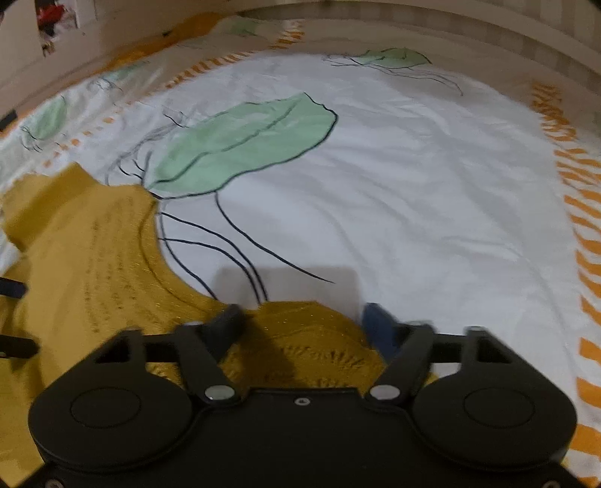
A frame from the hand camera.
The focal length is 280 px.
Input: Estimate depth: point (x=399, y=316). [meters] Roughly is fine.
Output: Point (x=399, y=316) sits about 0.14 meters away.
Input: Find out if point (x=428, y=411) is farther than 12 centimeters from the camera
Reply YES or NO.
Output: NO
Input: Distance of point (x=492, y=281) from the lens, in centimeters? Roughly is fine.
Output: 15 centimeters.
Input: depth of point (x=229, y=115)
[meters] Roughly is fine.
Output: Close to 0.37 meters.
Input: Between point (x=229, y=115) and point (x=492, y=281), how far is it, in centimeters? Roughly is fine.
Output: approx 39 centimeters
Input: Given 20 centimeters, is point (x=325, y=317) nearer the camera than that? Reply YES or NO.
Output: YES
